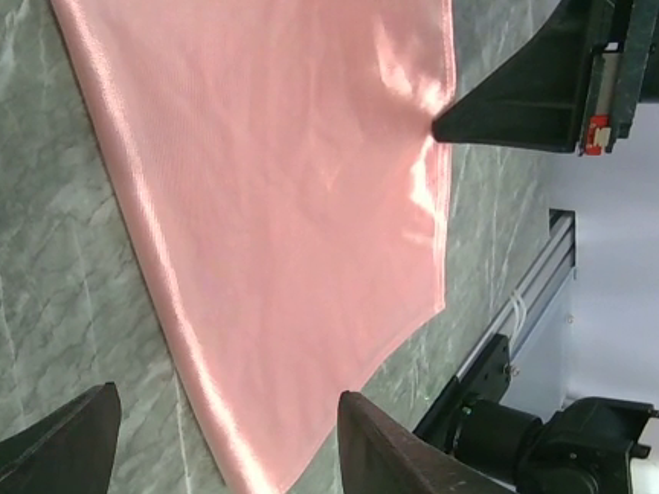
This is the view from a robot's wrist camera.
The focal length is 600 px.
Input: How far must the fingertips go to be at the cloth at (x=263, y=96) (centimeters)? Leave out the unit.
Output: 18.6
